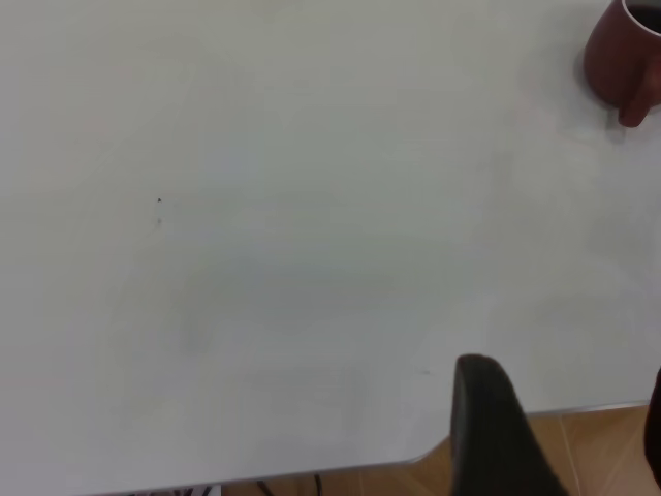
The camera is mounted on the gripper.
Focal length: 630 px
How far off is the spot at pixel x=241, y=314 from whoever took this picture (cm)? Somewhere near 49 cm.
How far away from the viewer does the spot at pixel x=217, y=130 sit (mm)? I'd estimate 570 mm.
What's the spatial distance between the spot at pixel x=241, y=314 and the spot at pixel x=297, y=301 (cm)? Estimated: 5 cm.
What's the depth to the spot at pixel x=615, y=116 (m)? That's 0.58 m.
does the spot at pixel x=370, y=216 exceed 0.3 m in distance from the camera yes
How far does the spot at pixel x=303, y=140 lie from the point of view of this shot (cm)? 57 cm.
